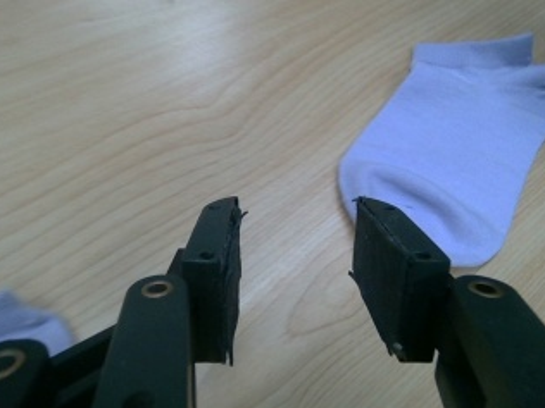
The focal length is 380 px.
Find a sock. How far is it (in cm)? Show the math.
Location: (440, 157)
Endpoints: (391, 100), (526, 171)
Span in pixels = √((526 − 391)² + (171 − 100)²) = 153 px
Actual span ≈ 7.9 cm
Distance from the camera = focal length × actual span / span in pixels = 380 × 7.9 / 153 = 19.6 cm
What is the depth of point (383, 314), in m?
0.082
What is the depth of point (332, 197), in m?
0.180
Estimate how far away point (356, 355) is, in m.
0.143
